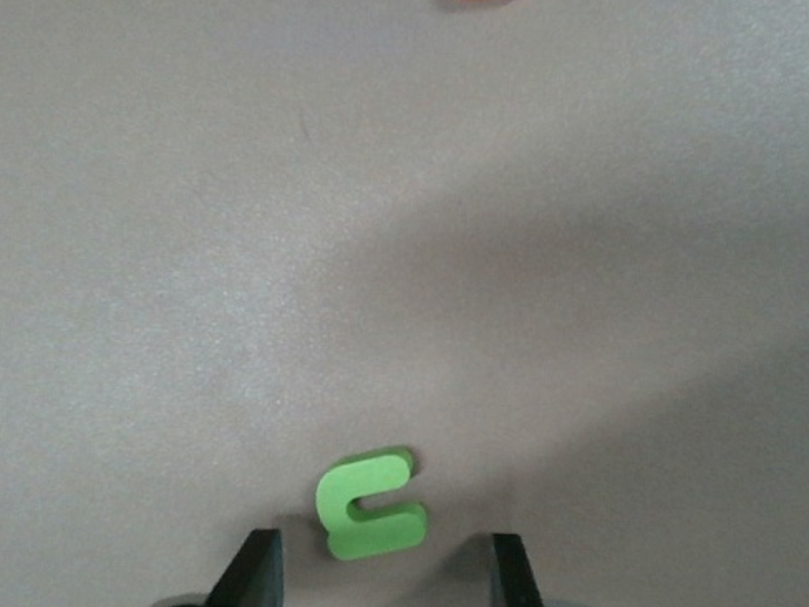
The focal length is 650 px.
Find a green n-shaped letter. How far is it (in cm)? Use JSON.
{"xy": [358, 533], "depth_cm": 15.3}
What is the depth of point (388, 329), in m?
0.15
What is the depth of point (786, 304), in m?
0.15
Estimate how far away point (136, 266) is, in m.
0.16
